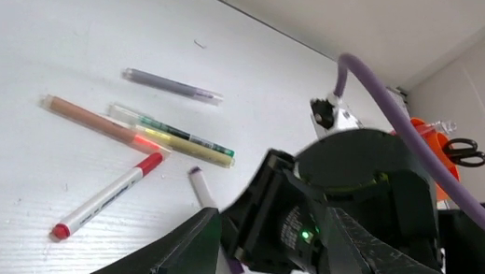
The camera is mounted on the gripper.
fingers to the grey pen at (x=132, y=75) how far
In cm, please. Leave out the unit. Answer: 31.7
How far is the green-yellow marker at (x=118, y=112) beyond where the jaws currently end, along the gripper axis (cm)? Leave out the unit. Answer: 19.5
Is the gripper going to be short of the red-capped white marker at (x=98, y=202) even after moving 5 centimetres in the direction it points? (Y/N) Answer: Y
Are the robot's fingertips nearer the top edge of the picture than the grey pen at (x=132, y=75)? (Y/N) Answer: N
